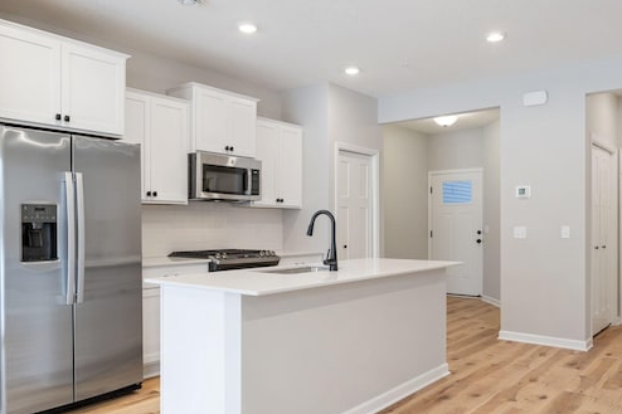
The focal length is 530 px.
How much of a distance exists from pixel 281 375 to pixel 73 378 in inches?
57.5

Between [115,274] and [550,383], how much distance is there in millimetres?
3132

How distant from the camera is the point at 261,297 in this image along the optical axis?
2502 millimetres

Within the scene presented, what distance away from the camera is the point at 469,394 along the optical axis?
350 cm

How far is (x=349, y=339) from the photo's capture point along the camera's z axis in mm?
2996

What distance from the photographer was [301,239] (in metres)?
5.60

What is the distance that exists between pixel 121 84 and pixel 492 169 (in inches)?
206

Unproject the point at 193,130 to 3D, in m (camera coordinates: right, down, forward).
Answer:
(-0.99, -0.65, 4.54)

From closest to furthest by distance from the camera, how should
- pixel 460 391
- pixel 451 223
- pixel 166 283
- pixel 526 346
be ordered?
pixel 166 283
pixel 460 391
pixel 526 346
pixel 451 223

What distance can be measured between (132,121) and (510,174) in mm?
3507

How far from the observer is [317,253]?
5355 millimetres

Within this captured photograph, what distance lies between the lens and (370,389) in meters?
3.15

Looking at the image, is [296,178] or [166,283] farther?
[296,178]

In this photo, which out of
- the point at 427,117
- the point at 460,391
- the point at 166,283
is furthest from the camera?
the point at 427,117

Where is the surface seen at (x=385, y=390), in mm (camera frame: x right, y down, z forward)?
(473, 1157, 3279)

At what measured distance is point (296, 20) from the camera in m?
3.83

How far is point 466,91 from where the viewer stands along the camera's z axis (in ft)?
17.8

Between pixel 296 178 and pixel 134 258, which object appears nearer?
pixel 134 258

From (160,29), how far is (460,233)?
5.63 m

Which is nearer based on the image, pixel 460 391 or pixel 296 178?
pixel 460 391

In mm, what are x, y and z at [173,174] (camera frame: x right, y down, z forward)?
(-1135, -269, 4428)

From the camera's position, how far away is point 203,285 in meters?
2.51

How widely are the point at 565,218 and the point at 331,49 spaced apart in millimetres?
2633
